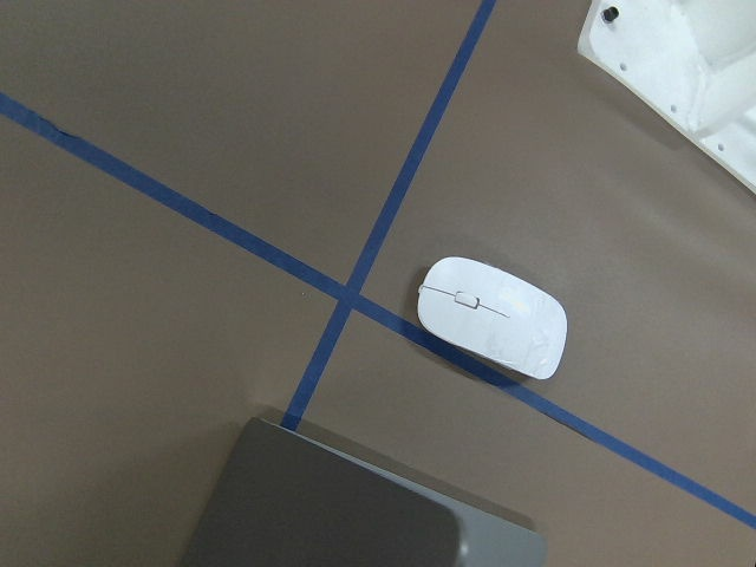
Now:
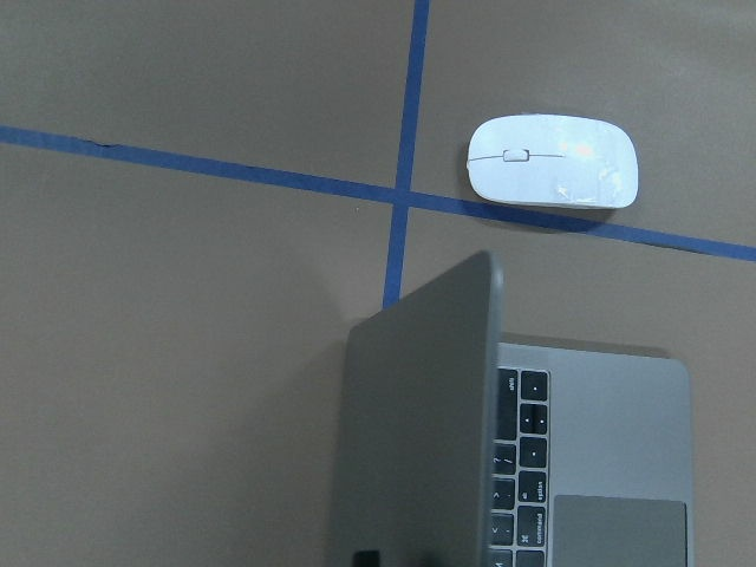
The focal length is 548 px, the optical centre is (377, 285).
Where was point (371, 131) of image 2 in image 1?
[343, 222]
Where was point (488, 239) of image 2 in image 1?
[414, 366]
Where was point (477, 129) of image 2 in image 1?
[440, 260]
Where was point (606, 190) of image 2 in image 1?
[532, 360]
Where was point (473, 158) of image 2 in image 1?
[427, 286]
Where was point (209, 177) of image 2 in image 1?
[164, 208]
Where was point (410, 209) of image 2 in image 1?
[352, 312]
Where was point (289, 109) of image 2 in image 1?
[272, 170]
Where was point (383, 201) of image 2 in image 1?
[329, 294]
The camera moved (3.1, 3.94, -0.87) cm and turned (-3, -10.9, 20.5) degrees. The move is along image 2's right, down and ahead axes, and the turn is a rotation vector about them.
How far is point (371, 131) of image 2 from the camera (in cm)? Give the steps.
Match in image 1: (343, 222)
Lens distortion: small
With the camera's turn undone = (343, 222) rotated by (3, 10.9, -20.5) degrees = (420, 191)
Shift in y = 191 − 131 = 60 px
Pixels from centre = 191 − 285 = -94 px
Depth = (focal length × move down − pixels from centre × move ahead) / shift = (548 × 3.94 − (-94) × (-0.87)) / 60 = (2159.12 − 81.78) / 60 = 2077.34 / 60 = 34.6 cm
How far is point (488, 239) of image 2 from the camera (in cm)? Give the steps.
Match in image 1: (414, 366)
Lens distortion: small
With the camera's turn undone = (414, 366) rotated by (3, 10.9, -20.5) degrees = (541, 302)
Shift in y = 302 − 239 = 63 px
Pixels from centre = 302 − 285 = 17 px
Depth = (focal length × move down − pixels from centre × move ahead) / shift = (548 × 3.94 − 17 × (-0.87)) / 63 = (2159.12 − (-14.79)) / 63 = 2173.91 / 63 = 34.5 cm
